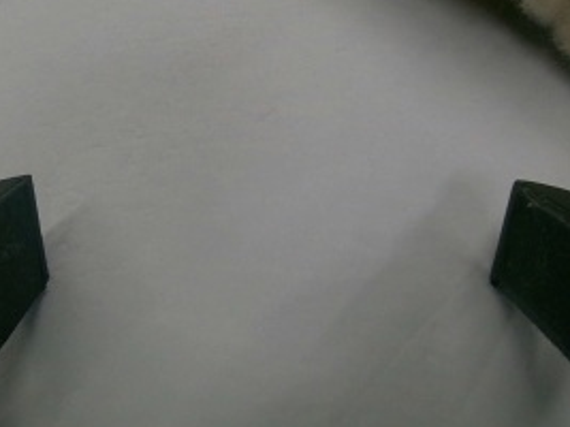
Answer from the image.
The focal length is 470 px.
point [340, 340] z distance from camera (cm): 9.5
point [265, 92] depth value (cm): 11.7
Euclidean point [325, 169]–point [39, 188] (cm): 6.6
point [265, 92] to point [359, 156] straight line (cm): 2.9
point [340, 340] → point [359, 133] length (cm): 5.0
